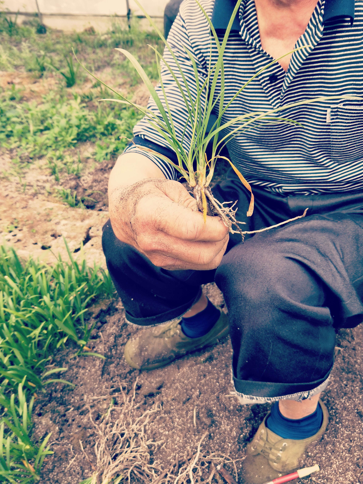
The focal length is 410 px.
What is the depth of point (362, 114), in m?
0.669
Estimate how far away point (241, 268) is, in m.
0.666
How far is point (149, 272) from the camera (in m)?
0.761
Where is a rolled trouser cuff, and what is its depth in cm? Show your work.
Position in the image: (276, 390)
Endpoints: (231, 393), (326, 386)
Apparent span = √((326 − 231)² + (393 − 386)²) = 95 px
Physical span ≈ 15.2 cm
Distance from the camera = focal length × physical span / apparent span = 410 × 15.2 / 95 = 65.6 cm
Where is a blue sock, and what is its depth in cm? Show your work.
Position in the image: (294, 425)
Endpoints: (264, 422), (321, 425)
Apparent span = √((321 − 264)² + (425 − 422)²) = 57 px
Physical span ≈ 10.4 cm
Distance from the camera = focal length × physical span / apparent span = 410 × 10.4 / 57 = 74.8 cm
